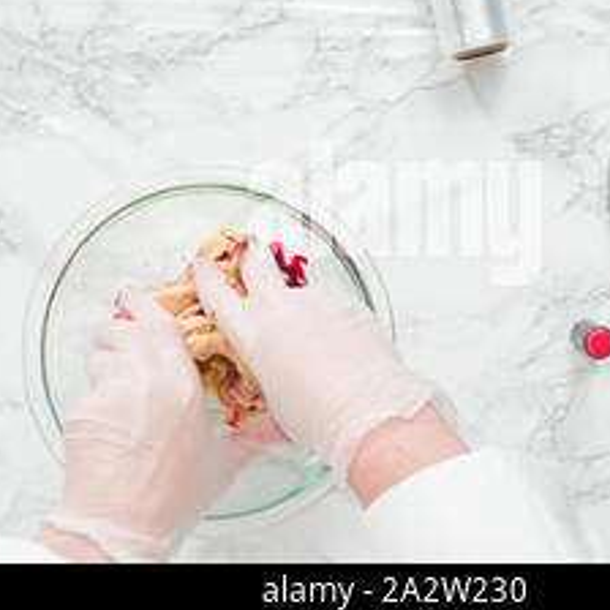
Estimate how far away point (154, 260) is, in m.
0.791
